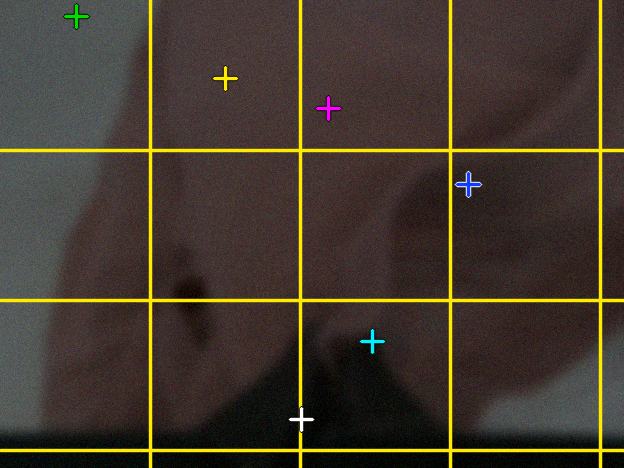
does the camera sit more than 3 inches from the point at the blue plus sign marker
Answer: yes
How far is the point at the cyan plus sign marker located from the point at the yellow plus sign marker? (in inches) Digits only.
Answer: 4.0
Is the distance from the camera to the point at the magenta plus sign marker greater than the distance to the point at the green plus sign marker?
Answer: no
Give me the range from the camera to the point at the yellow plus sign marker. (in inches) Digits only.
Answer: 7.3
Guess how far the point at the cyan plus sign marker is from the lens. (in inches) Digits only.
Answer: 5.0
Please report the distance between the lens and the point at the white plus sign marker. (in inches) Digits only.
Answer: 3.4
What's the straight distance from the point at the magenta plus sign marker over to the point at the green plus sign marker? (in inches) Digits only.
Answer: 5.3
